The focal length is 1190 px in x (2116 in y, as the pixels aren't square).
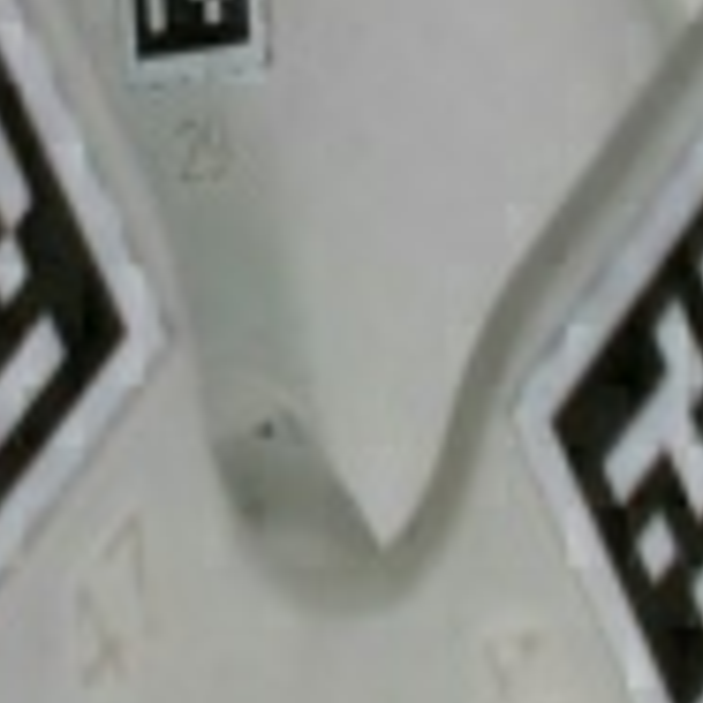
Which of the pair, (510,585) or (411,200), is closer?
(510,585)

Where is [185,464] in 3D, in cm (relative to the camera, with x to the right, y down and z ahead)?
(-1.4, 0.5, 10.0)

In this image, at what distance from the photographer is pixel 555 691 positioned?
0.11 m

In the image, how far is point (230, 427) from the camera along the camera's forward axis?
0.665 ft

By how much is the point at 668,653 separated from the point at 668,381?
0.01m

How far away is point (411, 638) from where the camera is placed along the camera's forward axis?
0.10 m

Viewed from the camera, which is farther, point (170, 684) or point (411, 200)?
point (411, 200)

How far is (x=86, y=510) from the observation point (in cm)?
9.9

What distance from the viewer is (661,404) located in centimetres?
10.6

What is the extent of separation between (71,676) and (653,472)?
0.05m

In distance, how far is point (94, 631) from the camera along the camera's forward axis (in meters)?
0.10

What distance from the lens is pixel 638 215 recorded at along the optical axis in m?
0.10

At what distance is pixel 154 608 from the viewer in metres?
0.10

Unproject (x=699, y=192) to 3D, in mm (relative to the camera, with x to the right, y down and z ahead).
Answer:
(30, -8, 105)

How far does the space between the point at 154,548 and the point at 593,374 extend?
0.127 ft

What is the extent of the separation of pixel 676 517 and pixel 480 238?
11.2 centimetres

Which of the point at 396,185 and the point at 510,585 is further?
the point at 396,185

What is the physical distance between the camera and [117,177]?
0.322 ft

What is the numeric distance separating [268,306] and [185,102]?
0.03 m

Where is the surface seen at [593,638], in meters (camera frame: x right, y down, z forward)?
(0.021, 0.014, 0.106)

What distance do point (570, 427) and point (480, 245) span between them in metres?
0.11
